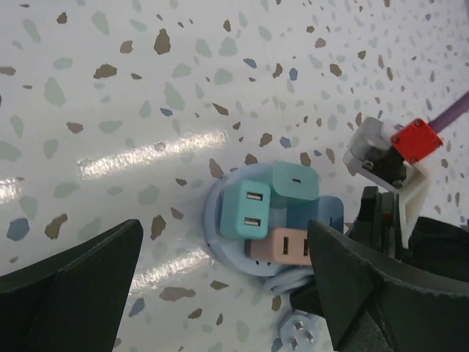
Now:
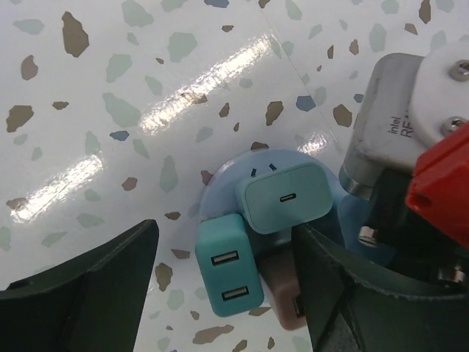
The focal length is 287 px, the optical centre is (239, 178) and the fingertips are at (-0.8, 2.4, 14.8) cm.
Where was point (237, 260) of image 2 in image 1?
[260, 201]
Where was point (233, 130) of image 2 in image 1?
[238, 140]
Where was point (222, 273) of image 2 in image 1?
[249, 204]
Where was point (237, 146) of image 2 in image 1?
[237, 151]
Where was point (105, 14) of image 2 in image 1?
[185, 40]
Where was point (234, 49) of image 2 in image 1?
[252, 93]
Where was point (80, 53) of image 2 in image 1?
[162, 53]
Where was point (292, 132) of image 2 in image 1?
[273, 157]
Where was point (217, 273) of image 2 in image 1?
[246, 203]
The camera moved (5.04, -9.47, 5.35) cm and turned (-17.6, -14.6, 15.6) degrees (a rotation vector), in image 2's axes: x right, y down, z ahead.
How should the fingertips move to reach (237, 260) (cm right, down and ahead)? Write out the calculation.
In image 1: (260, 201)
Lens distortion: small
Corrected for the turn = (260, 201) rotated by (17.6, 14.6, -15.6) degrees = (331, 93)
Shift in y = 93 - 260 = -167 px
Pixels from centre = 93 - 178 = -85 px
Depth = (focal length * move down - pixels from centre * move ahead) / shift = (287 * (-9.47) - (-85) * 5.35) / (-167) = (-2717.89 - (-454.75)) / (-167) = -2263.14 / (-167) = 13.6 cm
Right of the camera = (x - centre x) * depth / focal length = (237 - 239) * 13.6 / 287 = -0.1 cm
Down from the camera = (y - centre y) * depth / focal length = (260 - 178) * 13.6 / 287 = 3.9 cm
From the fingertips = (right, down, depth) - fingertips = (-0.1, 3.9, 13.6) - (-0.8, 2.4, 14.8) = (0.7, 1.5, -1.2) cm
Between the fingers? yes
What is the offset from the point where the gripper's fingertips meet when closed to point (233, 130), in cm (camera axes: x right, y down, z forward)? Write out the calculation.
In image 1: (238, 140)
Lens distortion: small
Corrected for the turn = (238, 140) rotated by (17.6, 14.6, -15.6) degrees = (291, 33)
Shift in y = 33 - 130 = -97 px
Pixels from centre = 33 - 178 = -145 px
Depth = (focal length * move down - pixels from centre * move ahead) / shift = (287 * (-9.47) - (-145) * 5.35) / (-97) = (-2717.89 - (-775.75)) / (-97) = -1942.14 / (-97) = 20.0 cm
Right of the camera = (x - centre x) * depth / focal length = (233 - 239) * 20.0 / 287 = -0.4 cm
Down from the camera = (y - centre y) * depth / focal length = (130 - 178) * 20.0 / 287 = -3.3 cm
From the fingertips = (right, down, depth) - fingertips = (-0.4, -3.3, 20.0) - (-0.8, 2.4, 14.8) = (0.4, -5.7, 5.2) cm
Between the fingers? no
